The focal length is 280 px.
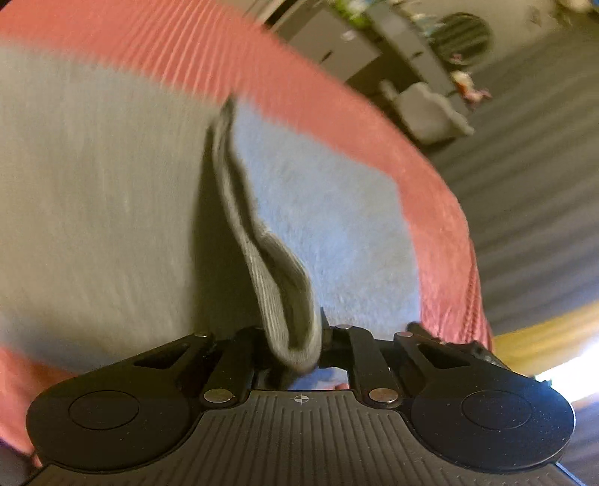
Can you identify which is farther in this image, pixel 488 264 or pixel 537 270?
pixel 488 264

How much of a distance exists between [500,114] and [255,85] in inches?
77.58

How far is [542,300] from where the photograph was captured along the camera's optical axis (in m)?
1.07

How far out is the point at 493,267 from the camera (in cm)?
133.2

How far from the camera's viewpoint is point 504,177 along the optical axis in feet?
4.53

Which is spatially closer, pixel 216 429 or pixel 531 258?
pixel 216 429

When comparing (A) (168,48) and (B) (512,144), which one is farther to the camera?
(B) (512,144)

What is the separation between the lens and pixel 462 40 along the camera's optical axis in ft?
4.54

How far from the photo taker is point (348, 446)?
0.05 m

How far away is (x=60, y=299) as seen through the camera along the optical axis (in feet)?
0.39

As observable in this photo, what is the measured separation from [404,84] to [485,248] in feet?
3.64

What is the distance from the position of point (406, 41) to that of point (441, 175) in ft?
3.04

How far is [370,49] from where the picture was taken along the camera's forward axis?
1220 millimetres

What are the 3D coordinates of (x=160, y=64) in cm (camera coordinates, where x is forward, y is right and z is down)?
(22.6, -15.1, -20.0)

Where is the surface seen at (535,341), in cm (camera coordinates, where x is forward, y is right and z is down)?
(98.9, 114.6, 44.3)

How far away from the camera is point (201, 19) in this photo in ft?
1.00

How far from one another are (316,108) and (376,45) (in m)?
1.27
